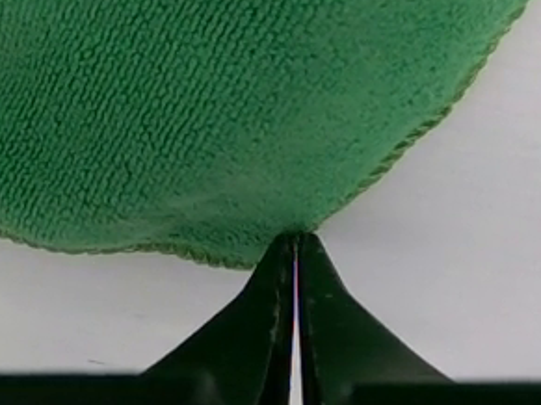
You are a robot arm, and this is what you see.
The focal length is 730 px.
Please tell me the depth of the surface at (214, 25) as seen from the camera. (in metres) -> 0.105 metres
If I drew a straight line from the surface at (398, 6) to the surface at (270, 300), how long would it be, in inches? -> 1.8 inches
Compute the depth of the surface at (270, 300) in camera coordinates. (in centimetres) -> 10.9 centimetres
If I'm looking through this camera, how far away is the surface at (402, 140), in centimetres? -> 12.8 centimetres
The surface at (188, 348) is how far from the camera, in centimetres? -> 9.2 centimetres
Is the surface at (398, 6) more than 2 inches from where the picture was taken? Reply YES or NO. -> YES
